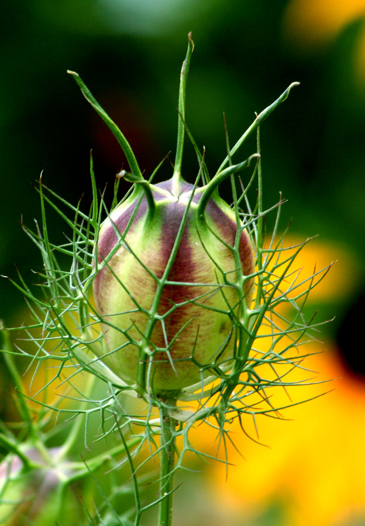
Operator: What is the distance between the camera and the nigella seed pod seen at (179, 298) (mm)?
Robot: Approx. 126 mm
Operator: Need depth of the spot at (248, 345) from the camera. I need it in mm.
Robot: Approx. 130 mm
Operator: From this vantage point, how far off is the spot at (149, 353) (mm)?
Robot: Approx. 127 mm
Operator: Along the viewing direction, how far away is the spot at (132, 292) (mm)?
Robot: Approx. 126 mm
